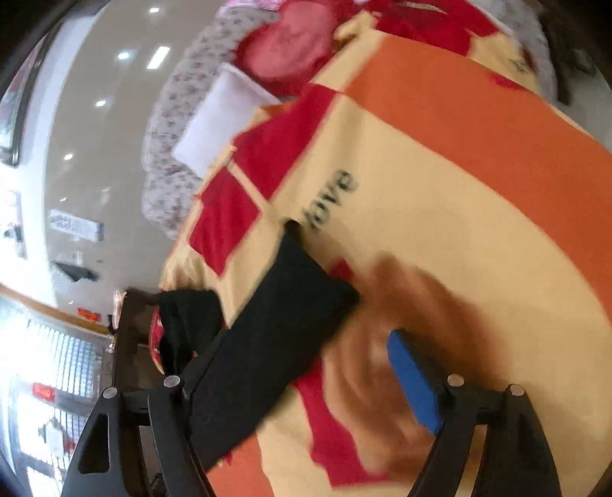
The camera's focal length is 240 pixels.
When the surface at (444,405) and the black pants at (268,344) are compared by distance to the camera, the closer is the surface at (444,405).
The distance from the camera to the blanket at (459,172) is 4 inches.
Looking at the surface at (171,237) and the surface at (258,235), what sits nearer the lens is the surface at (258,235).
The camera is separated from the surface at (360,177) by 6 inches.
